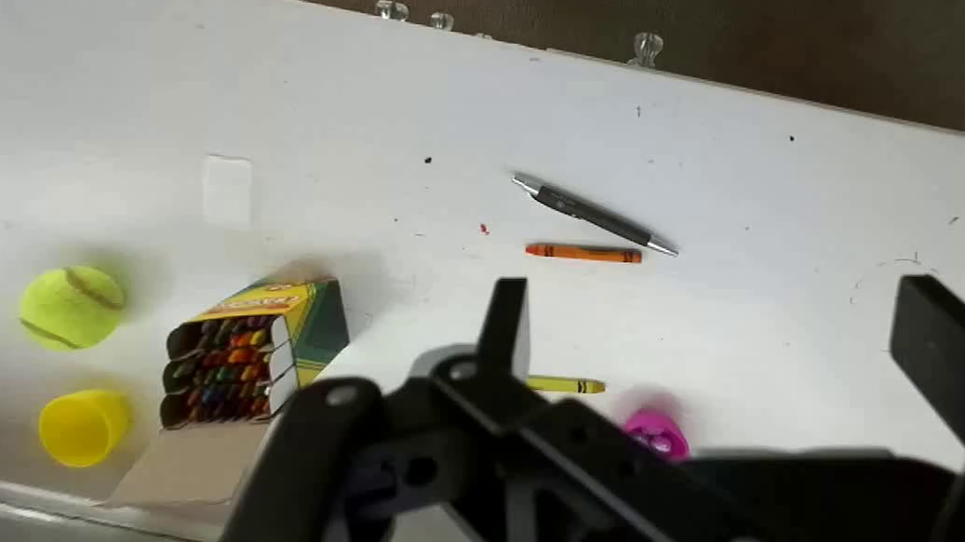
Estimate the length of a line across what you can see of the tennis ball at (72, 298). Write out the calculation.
Actual size ≈ 6.2 cm
Edge pixels: (72, 267), (72, 349)
Apparent size = 349 - 267 = 82 px
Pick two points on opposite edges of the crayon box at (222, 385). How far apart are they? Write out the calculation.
Actual size ≈ 17.5 cm
Edge pixels: (133, 505), (298, 283)
Apparent size = sqrt((298 - 133)^2 + (505 - 283)^2) = 277 px
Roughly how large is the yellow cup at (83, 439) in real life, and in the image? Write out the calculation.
Actual size ≈ 6.2 cm
Edge pixels: (83, 390), (83, 467)
Apparent size = 467 - 390 = 77 px
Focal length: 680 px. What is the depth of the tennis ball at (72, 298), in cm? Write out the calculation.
Depth = focal length * actual size / apparent size = 680 * 6.2 / 82 = 51.4 cm
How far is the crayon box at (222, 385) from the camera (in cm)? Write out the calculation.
Depth = focal length * actual size / apparent size = 680 * 17.5 / 277 = 43.0 cm
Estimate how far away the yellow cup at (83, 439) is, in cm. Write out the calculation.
Depth = focal length * actual size / apparent size = 680 * 6.2 / 77 = 54.8 cm
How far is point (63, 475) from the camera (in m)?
0.596
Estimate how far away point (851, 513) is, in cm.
8.6
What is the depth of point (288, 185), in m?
0.536
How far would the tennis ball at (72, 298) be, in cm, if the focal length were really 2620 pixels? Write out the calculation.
Depth = focal length * actual size / apparent size = 2620 * 6.2 / 82 = 198.1 cm
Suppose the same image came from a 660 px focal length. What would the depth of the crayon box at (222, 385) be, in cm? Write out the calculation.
Depth = focal length * actual size / apparent size = 660 * 17.5 / 277 = 41.7 cm
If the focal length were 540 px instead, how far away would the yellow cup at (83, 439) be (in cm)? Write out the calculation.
Depth = focal length * actual size / apparent size = 540 * 6.2 / 77 = 43.5 cm
